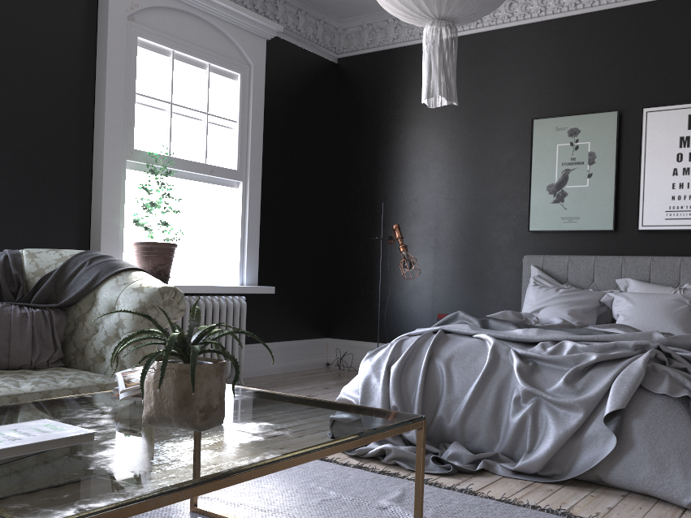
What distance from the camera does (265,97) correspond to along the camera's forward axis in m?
7.27

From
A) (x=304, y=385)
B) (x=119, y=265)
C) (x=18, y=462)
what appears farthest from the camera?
(x=304, y=385)

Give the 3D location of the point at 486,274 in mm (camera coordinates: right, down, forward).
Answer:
(1395, 158, 7161)

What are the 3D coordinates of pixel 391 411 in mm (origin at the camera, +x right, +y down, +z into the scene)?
(159, 525, 2471)

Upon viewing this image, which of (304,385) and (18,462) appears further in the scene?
(304,385)

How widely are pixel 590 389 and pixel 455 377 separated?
782mm

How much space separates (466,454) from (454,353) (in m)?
0.69

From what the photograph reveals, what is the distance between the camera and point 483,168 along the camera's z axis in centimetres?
723

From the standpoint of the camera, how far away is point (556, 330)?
4.51 meters

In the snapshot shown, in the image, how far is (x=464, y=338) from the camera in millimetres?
4613

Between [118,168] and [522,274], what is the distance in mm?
3743

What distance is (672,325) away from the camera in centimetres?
546

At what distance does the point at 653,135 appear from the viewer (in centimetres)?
631

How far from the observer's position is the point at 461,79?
7.41 metres

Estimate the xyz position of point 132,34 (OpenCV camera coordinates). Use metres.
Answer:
(-1.70, -1.79, 5.77)

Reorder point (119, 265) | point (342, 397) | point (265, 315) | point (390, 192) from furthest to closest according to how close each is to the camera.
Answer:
1. point (390, 192)
2. point (265, 315)
3. point (342, 397)
4. point (119, 265)

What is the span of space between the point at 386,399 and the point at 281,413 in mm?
2030

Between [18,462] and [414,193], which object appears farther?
[414,193]

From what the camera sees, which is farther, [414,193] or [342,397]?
[414,193]

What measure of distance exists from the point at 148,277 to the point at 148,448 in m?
2.53

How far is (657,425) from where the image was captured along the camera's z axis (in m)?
3.57

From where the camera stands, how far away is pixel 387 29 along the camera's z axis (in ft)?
25.8

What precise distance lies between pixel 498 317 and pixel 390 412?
3.07 meters
